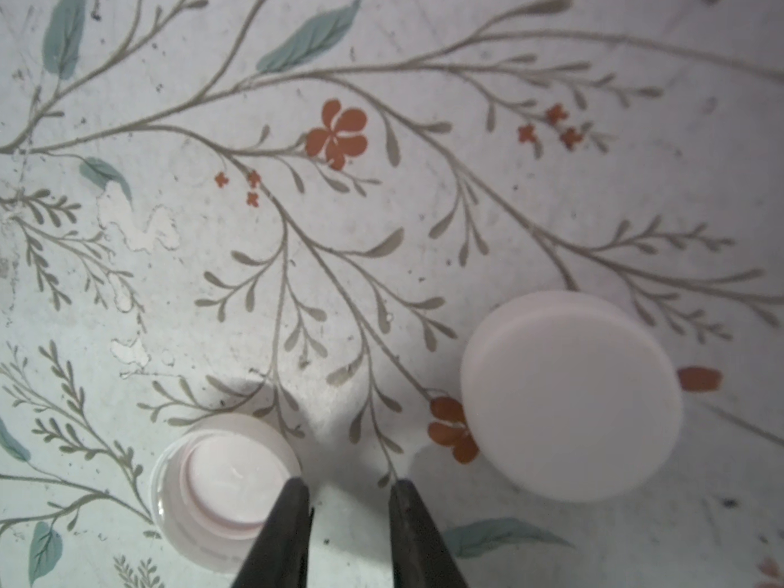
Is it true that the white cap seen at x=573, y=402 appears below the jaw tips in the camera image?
No.

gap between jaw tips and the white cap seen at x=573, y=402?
0.057m.

